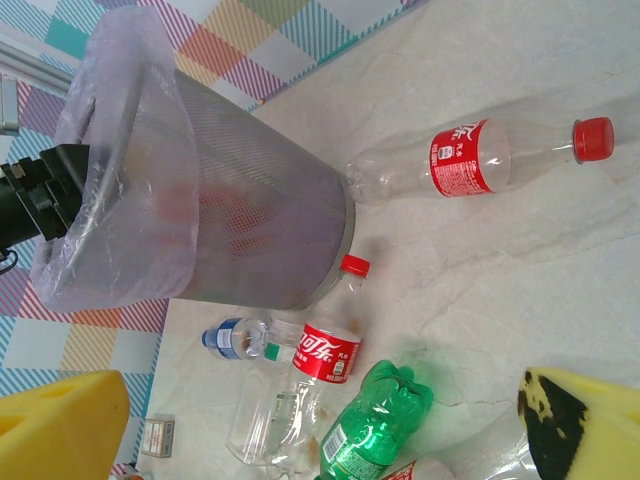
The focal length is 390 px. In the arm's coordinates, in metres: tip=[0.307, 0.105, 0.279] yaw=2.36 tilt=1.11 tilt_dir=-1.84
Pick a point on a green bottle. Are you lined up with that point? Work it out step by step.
Green bottle: at (372, 429)
Spot straight below the gripper: (598, 408)
Gap right in the picture: about -0.156 m
Gap up in the picture: about -0.014 m
Picture right, in the arm's axes = (cos(yaw), sin(yaw)) = (cos(2.36), sin(2.36)) = (-0.710, 0.704)
Picture up, in the arm's axes = (-sin(yaw), cos(yaw)) = (-0.704, -0.710)
Move = gap right * picture right + gap up * picture up = -0.156 * (-0.710, 0.704) + (-0.014) * (-0.704, -0.710) = (0.121, -0.100) m
Target = tip + move = (0.307, 0.105) + (0.121, -0.100) = (0.428, 0.005) m
Length of the move = sqrt(0.121^2 + (-0.100)^2) = 0.157 m
Lined up (within 0.02 m)? 0.157 >= 0.02, so no
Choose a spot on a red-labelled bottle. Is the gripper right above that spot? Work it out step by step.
Red-labelled bottle: at (490, 155)
Spot straight below the gripper: (598, 408)
Gap right in the picture: about -0.013 m
Gap up in the picture: about 0.188 m
Picture right, in the arm's axes = (cos(yaw), sin(yaw)) = (cos(2.36), sin(2.36)) = (-0.710, 0.704)
Picture up, in the arm's axes = (-sin(yaw), cos(yaw)) = (-0.704, -0.710)
Move = gap right * picture right + gap up * picture up = -0.013 * (-0.710, 0.704) + 0.188 * (-0.704, -0.710) = (-0.123, -0.143) m
Target = tip + move = (0.307, 0.105) + (-0.123, -0.143) = (0.184, -0.038) m
Length of the move = sqrt((-0.123)^2 + (-0.143)^2) = 0.189 m
Lined up (within 0.02 m)? 0.189 >= 0.02, so no
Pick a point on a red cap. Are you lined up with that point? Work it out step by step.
Red cap: at (594, 139)
Spot straight below the gripper: (598, 408)
Gap right in the picture: about 0.053 m
Gap up in the picture: about 0.170 m
Picture right, in the arm's axes = (cos(yaw), sin(yaw)) = (cos(2.36), sin(2.36)) = (-0.710, 0.704)
Picture up, in the arm's axes = (-sin(yaw), cos(yaw)) = (-0.704, -0.710)
Move = gap right * picture right + gap up * picture up = 0.053 * (-0.710, 0.704) + 0.170 * (-0.704, -0.710) = (-0.157, -0.083) m
Target = tip + move = (0.307, 0.105) + (-0.157, -0.083) = (0.150, 0.022) m
Length of the move = sqrt((-0.157)^2 + (-0.083)^2) = 0.178 m
Lined up (within 0.02 m)? 0.178 >= 0.02, so no
